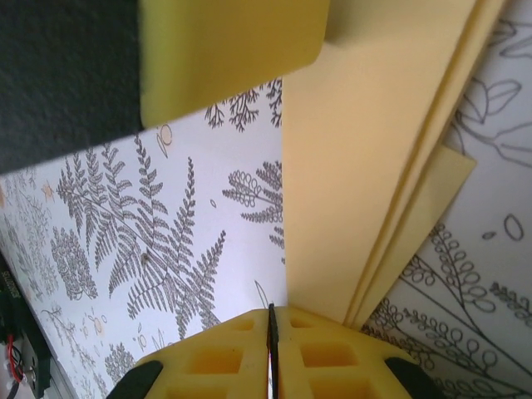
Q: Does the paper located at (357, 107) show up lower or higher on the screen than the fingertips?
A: higher
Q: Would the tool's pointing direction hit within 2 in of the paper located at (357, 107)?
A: nope
